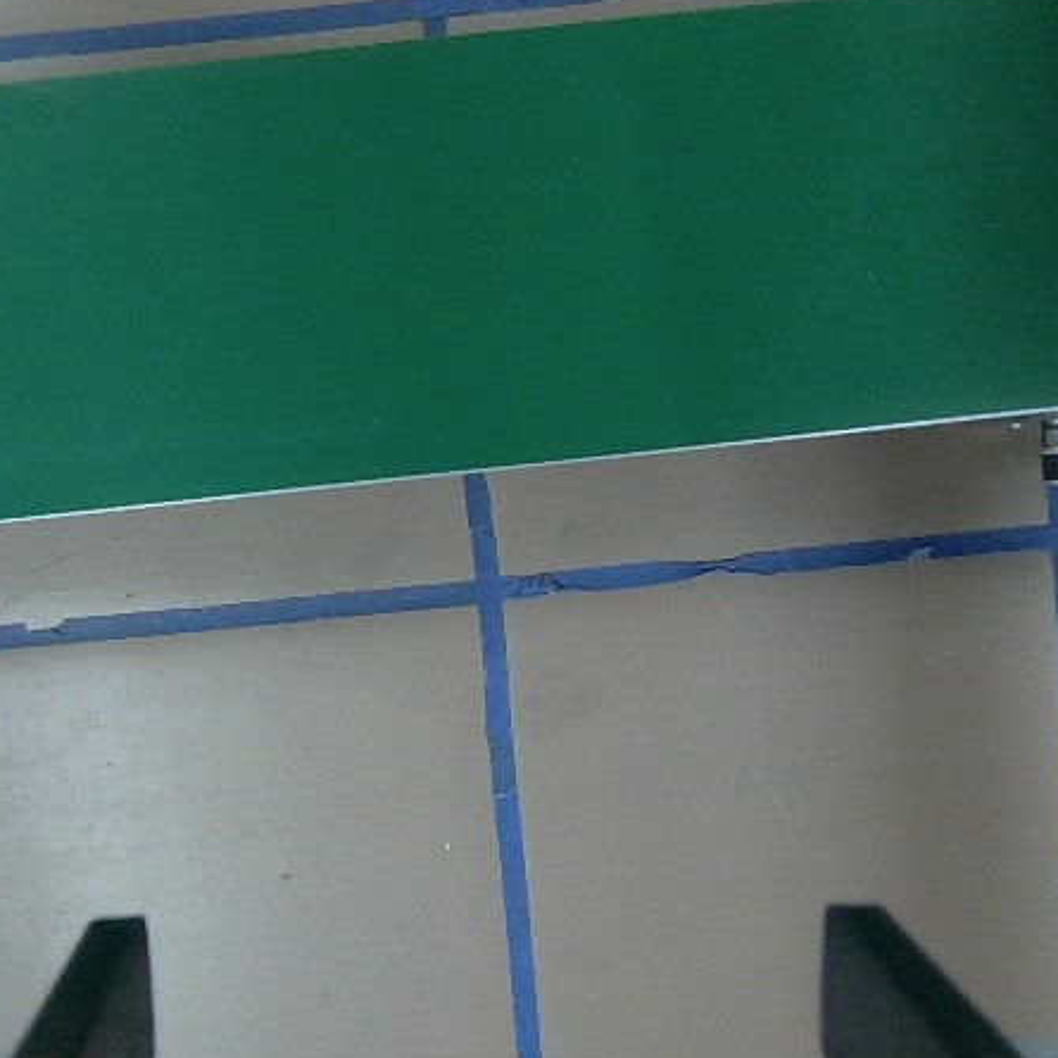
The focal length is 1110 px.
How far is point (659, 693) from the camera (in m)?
0.46
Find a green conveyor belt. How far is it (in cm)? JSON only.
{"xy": [764, 222], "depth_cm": 38.1}
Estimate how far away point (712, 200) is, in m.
0.38
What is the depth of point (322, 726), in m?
0.46
